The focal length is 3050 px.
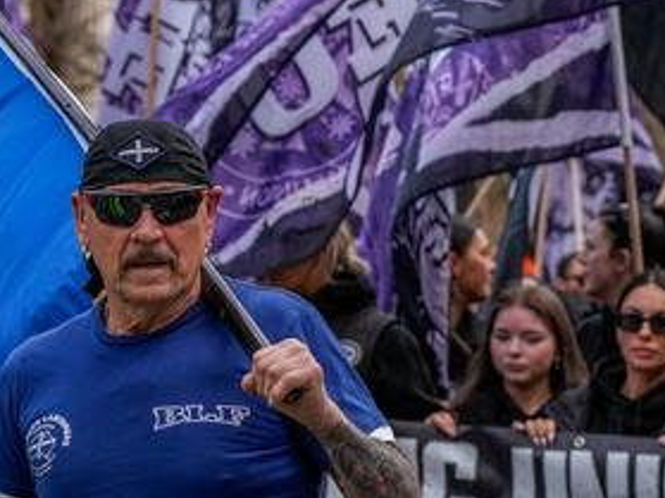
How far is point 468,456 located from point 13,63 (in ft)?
6.57

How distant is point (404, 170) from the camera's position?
33.2 ft

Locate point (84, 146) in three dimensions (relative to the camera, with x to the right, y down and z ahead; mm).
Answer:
(-520, -215, 6438)

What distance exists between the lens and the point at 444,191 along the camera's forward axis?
10831mm

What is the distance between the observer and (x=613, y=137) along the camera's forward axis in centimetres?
1097

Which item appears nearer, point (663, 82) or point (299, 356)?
point (299, 356)

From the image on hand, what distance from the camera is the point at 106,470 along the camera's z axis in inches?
196

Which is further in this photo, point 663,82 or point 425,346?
point 663,82

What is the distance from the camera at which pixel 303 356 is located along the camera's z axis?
4701 mm

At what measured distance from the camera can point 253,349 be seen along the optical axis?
4.93 metres

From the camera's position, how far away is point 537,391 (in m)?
8.83

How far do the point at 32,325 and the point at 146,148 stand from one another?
137 centimetres

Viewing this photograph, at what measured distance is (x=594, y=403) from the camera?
840cm

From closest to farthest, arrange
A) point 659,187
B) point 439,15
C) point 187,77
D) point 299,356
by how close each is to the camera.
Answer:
point 299,356
point 439,15
point 187,77
point 659,187

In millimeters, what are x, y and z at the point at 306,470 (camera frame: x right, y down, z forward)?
(-43, 363, 4990)

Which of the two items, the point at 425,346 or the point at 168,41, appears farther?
the point at 168,41

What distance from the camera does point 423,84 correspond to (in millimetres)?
10507

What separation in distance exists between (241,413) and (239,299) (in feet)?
0.68

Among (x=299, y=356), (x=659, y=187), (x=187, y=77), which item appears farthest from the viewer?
(x=659, y=187)

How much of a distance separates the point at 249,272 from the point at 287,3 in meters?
0.88

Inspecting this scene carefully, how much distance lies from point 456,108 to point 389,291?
0.82 metres

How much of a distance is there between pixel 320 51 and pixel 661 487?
2.22 meters

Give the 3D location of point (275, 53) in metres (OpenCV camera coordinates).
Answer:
(-0.17, -0.60, 9.31)
